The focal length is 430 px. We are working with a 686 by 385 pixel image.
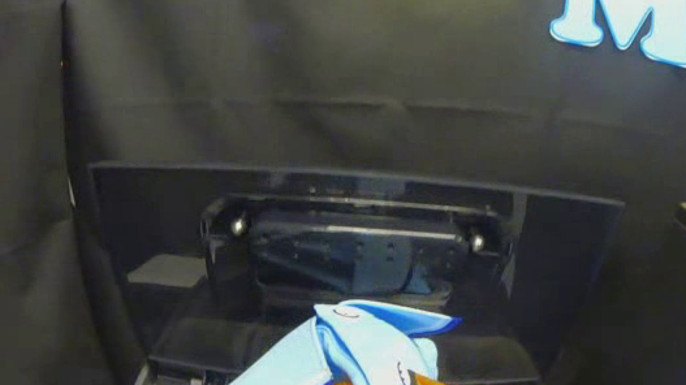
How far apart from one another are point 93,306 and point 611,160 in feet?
3.514

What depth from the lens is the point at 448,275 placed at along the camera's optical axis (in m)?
0.266

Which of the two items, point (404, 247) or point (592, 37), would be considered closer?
point (404, 247)

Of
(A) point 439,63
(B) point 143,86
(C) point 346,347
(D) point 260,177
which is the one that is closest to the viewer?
(C) point 346,347

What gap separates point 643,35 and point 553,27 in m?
0.219

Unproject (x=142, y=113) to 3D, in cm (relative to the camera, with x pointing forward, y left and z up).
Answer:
(62.9, 32.9, 14.7)

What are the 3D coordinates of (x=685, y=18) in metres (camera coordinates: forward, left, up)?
(0.626, -0.721, 0.456)

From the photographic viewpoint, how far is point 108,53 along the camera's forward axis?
0.566 metres

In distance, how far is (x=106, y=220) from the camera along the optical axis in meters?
0.261

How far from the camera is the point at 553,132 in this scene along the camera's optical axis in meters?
0.740

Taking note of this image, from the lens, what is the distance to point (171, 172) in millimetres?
251

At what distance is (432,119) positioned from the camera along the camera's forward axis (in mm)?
736

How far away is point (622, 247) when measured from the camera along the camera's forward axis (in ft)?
2.714

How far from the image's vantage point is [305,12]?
0.650 metres

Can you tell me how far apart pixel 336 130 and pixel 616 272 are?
2.475 feet

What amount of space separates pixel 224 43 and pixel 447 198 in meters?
0.543

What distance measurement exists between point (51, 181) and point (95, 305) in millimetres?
279

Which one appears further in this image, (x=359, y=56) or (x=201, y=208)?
(x=359, y=56)

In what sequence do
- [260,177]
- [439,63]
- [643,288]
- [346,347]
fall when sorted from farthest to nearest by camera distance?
[439,63] → [643,288] → [260,177] → [346,347]

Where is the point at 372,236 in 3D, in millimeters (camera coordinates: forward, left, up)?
(253, -18, -30)

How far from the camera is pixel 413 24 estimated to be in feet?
2.223

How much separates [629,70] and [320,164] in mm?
653

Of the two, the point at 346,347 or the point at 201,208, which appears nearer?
the point at 346,347
